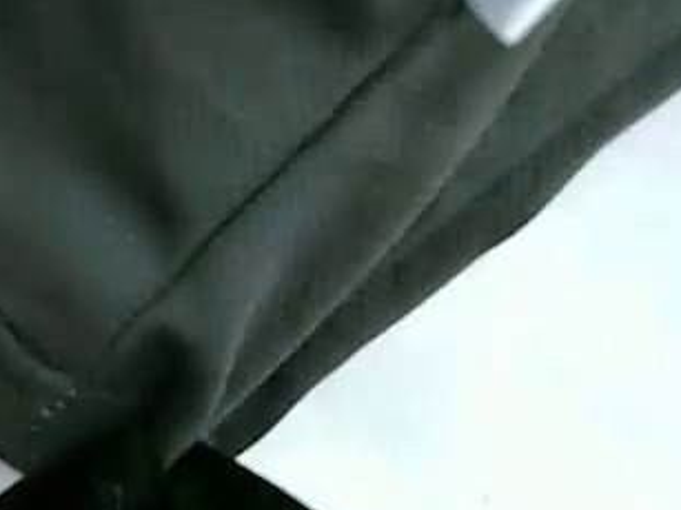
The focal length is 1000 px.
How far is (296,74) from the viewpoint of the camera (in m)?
0.12

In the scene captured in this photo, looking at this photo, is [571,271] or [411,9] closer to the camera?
[411,9]

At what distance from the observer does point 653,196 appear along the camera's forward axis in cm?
14.0

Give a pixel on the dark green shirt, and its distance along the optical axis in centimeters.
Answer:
(78, 118), 12.2 centimeters

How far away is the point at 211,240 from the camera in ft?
0.41

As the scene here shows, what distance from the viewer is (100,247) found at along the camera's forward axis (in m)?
0.12

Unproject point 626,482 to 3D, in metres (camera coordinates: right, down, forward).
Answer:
(0.042, 0.034, 0.155)

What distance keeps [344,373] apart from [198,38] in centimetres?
5.1

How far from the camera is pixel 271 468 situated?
0.15 m

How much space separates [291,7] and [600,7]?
3.7cm

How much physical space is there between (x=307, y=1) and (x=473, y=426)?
0.07m

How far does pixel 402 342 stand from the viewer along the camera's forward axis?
14.2 centimetres

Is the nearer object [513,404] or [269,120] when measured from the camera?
[269,120]

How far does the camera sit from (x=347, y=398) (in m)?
0.14

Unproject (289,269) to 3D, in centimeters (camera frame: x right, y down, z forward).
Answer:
(-0.6, 0.2, 12.8)

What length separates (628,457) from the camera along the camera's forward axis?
154 mm
